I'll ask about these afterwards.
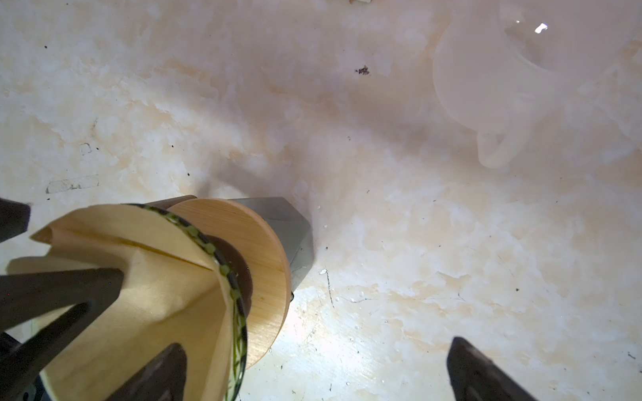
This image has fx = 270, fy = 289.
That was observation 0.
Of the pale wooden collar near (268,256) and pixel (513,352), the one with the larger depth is pixel (513,352).
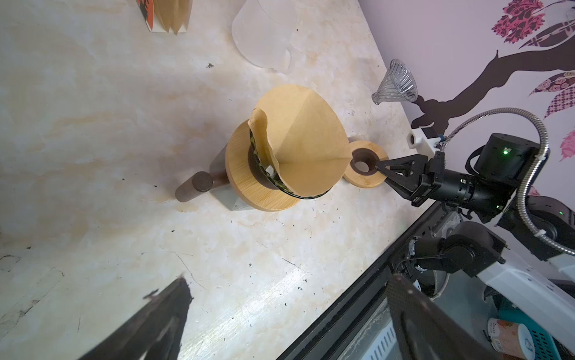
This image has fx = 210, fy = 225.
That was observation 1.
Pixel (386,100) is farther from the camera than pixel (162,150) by 27.3 cm.
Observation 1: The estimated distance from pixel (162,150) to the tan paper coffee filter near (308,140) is 19.1 cm.
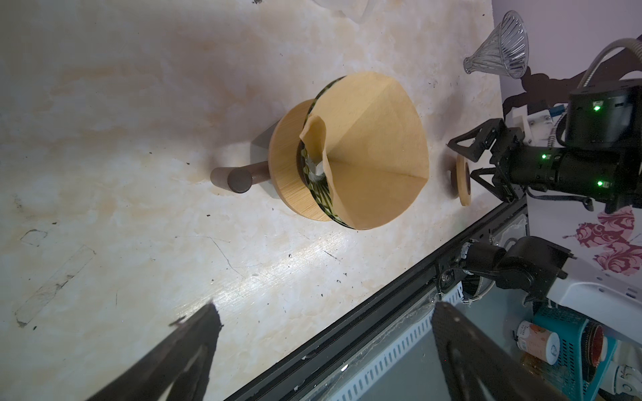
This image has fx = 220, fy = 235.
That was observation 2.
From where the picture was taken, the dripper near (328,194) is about 12.9 cm away.
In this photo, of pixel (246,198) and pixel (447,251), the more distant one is pixel (447,251).
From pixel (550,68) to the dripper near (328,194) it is 71.2 cm.
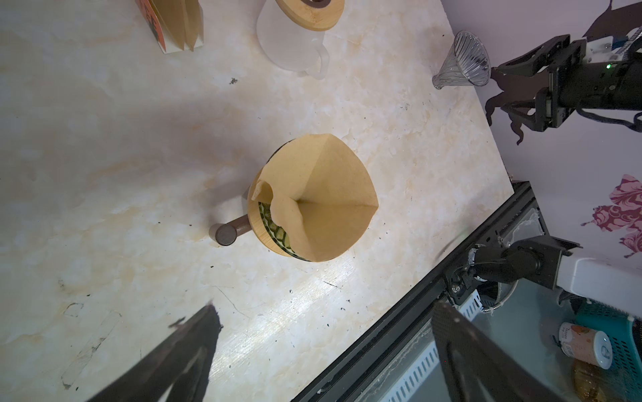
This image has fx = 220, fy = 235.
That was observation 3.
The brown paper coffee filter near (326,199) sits 22.6 cm from the camera.
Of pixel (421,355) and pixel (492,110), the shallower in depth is pixel (421,355).
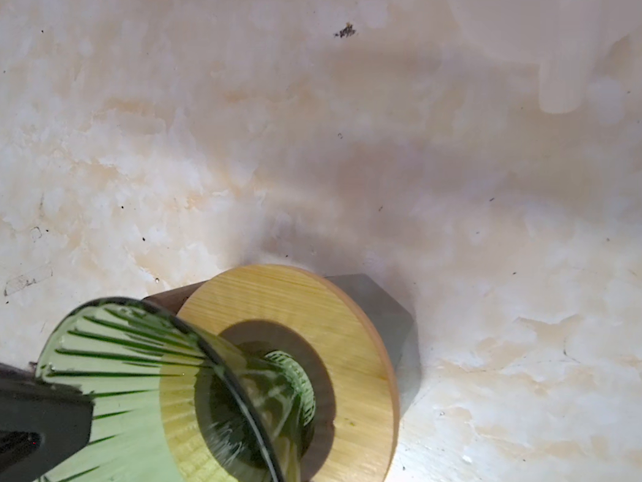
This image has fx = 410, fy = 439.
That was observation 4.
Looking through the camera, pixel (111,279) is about 31.9 cm away.
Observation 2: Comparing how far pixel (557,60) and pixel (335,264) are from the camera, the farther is pixel (557,60).
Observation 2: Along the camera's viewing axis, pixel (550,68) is 52.3 cm out.
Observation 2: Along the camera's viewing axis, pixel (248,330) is 27.2 cm out.
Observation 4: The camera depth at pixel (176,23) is 30.9 cm.
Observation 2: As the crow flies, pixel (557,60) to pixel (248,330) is 79.9 cm.
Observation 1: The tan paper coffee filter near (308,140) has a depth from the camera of 21.6 cm.
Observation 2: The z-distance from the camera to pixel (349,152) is 19.9 cm.
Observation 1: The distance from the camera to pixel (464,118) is 59.7 cm.
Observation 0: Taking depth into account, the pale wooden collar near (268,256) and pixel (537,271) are 23.2 cm apart.
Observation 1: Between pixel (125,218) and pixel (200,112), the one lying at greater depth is pixel (200,112).
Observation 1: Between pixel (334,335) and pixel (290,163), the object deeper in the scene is pixel (334,335).
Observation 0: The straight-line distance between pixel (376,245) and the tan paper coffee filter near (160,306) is 17.5 cm.
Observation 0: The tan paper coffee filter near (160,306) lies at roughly 14.2 cm from the camera.
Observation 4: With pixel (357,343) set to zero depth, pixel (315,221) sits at 12.4 cm.
